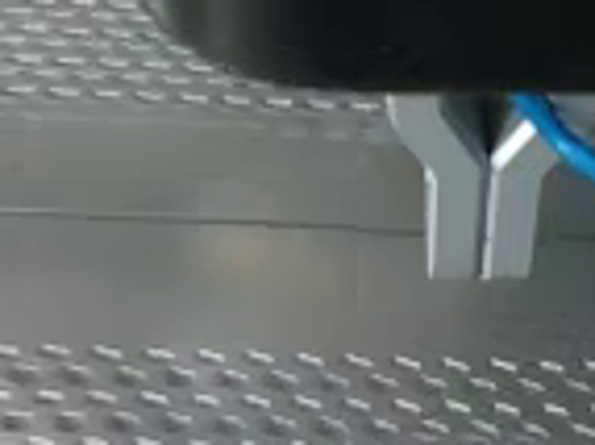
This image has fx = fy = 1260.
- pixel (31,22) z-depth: 62.2 cm
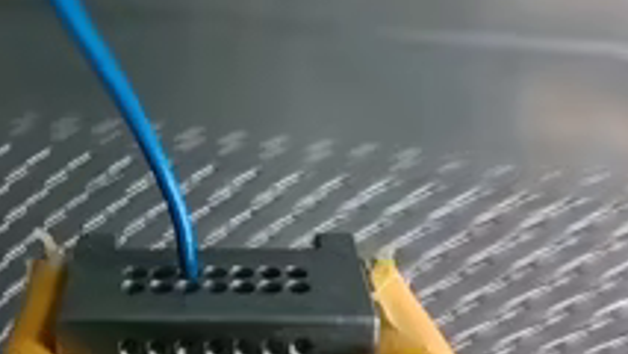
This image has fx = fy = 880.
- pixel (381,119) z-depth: 40.1 cm
